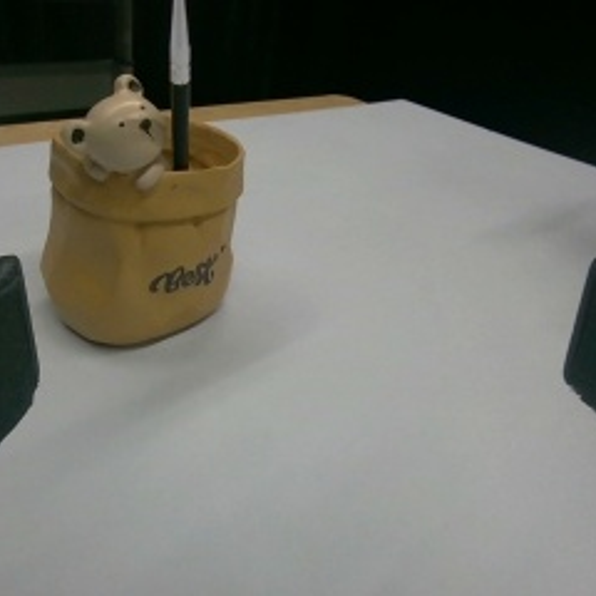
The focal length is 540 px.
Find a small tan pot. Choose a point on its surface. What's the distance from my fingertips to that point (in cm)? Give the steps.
Where the fingertips would meet: pixel (286, 274), depth ≈ 10.8 cm
Small tan pot: pixel (137, 261), depth ≈ 20.5 cm
Forward = object depth - fingertip depth = 20.5 - 10.8 = 9.7 cm
Right of the fingertips ≈ -5.2 cm
Down from the fingertips ≈ -0.9 cm
Total distance = sqrt(forward^2 + right^2 + down^2) = sqrt(9.7^2 + (-5.2)^2 + (-0.9)^2) = 11.0 cm
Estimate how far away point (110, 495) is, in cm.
17.0
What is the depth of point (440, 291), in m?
0.310
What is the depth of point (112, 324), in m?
0.216
